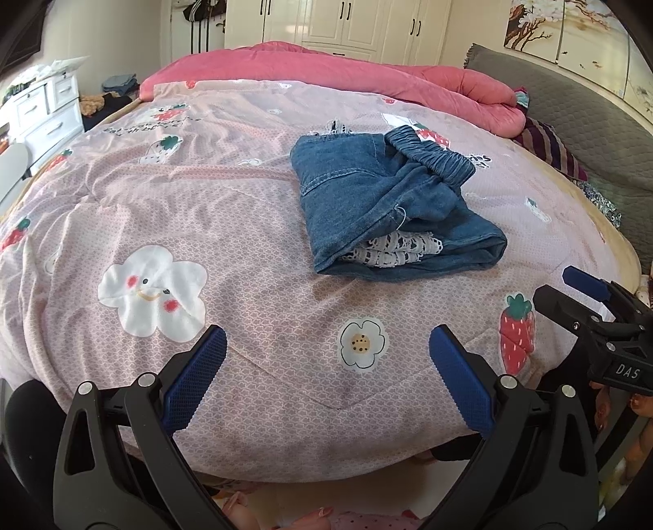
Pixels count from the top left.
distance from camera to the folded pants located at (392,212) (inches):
5.8
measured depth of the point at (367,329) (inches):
6.1
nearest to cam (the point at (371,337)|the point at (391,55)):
point at (371,337)
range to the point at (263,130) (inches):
13.0
